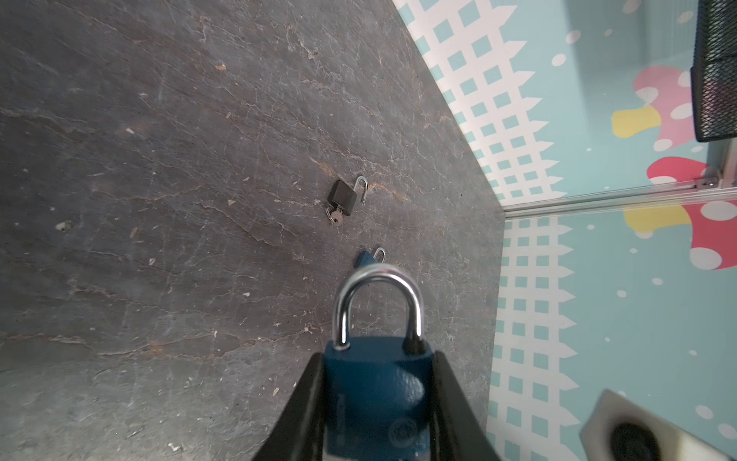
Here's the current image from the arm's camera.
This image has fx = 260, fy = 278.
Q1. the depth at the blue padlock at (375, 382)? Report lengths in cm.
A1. 7.8

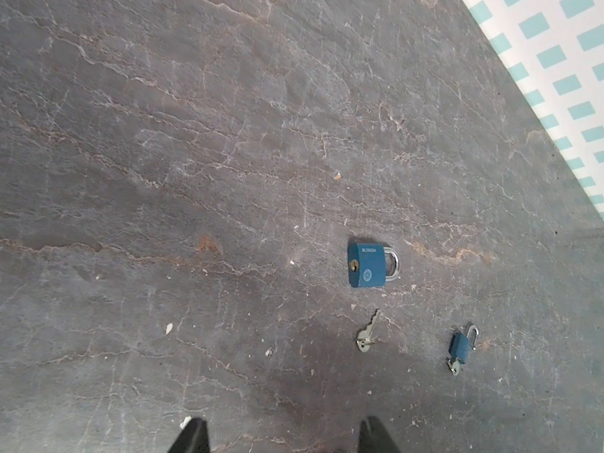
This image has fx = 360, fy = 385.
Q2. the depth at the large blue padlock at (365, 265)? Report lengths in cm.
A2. 32.3

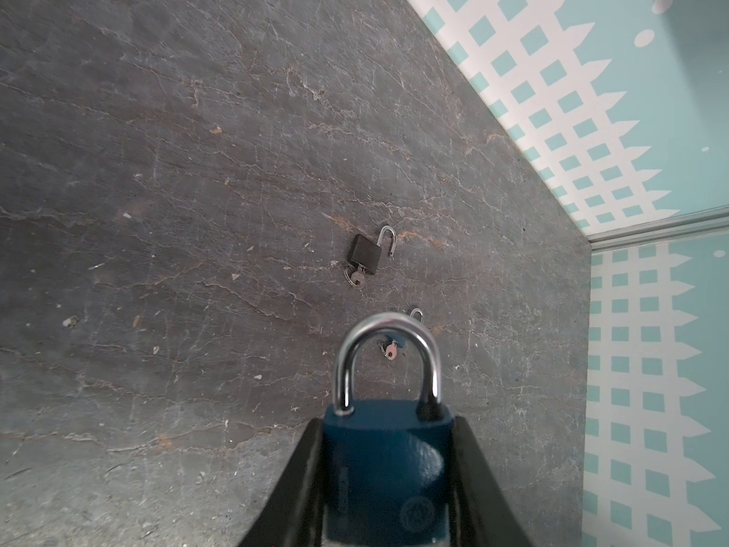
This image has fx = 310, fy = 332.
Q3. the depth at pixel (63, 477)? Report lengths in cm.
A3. 18.6

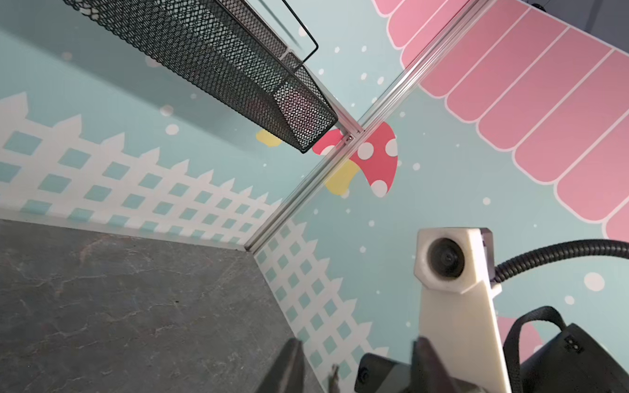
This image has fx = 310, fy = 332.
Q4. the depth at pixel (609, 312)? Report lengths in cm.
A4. 50.6

